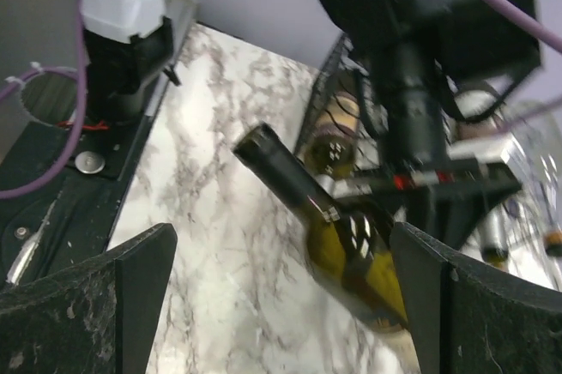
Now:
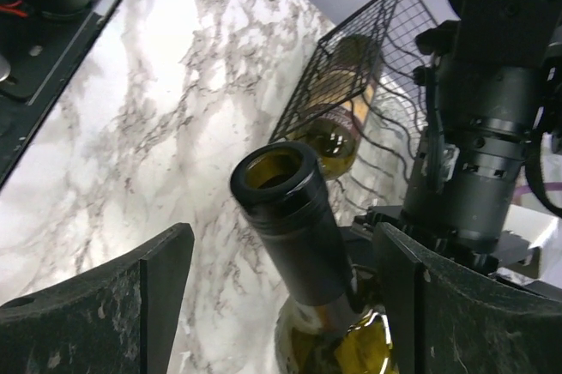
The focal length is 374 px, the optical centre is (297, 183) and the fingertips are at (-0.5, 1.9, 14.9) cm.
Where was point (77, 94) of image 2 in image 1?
[146, 167]
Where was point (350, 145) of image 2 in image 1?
[348, 149]
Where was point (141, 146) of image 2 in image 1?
[193, 190]
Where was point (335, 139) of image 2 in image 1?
[334, 148]
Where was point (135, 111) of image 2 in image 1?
[184, 169]
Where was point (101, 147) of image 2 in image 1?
[167, 196]
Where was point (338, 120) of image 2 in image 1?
[332, 132]
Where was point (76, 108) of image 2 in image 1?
[147, 175]
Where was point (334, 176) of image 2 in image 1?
[343, 176]
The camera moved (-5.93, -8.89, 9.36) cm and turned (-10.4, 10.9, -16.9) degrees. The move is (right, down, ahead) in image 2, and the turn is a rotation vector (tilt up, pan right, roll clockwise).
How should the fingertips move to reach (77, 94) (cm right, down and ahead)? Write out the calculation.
Same point in image 1: (146, 167)
Lens distortion: small
Corrected for the turn = (146, 167) rotated by (10.4, -10.9, 16.9) degrees = (72, 32)
Shift in y = 32 - 94 = -62 px
Pixels from centre = 32 - 183 = -151 px
Depth = (focal length * move down - pixels from centre * move ahead) / shift = (374 * (-8.89) - (-151) * 9.36) / (-62) = (-3324.86 - (-1413.36)) / (-62) = -1911.5 / (-62) = 30.8 cm
Right of the camera: about -18.3 cm
Down from the camera: about -7.4 cm
From the fingertips = (right, down, depth) - fingertips = (-18.3, -7.4, 30.8) - (-0.5, 1.9, 14.9) = (-17.8, -9.3, 15.9) cm
Between the fingers? no
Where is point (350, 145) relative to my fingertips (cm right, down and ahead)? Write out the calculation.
Same point in image 1: (348, 149)
Lens distortion: small
Corrected for the turn = (348, 149) rotated by (10.4, -10.9, 16.9) degrees = (296, 86)
Shift in y = 86 - 145 = -59 px
Pixels from centre = 86 - 183 = -97 px
Depth = (focal length * move down - pixels from centre * move ahead) / shift = (374 * (-8.89) - (-97) * 9.36) / (-59) = (-3324.86 - (-907.92)) / (-59) = -2416.94 / (-59) = 41.0 cm
Right of the camera = (x - centre x) * depth / focal length = (350 - 297) * 41.0 / 374 = 5.8 cm
Down from the camera = (y - centre y) * depth / focal length = (145 - 183) * 41.0 / 374 = -4.2 cm
From the fingertips = (right, down, depth) - fingertips = (5.8, -4.2, 41.0) - (-0.5, 1.9, 14.9) = (6.3, -6.1, 26.1) cm
Between the fingers? no
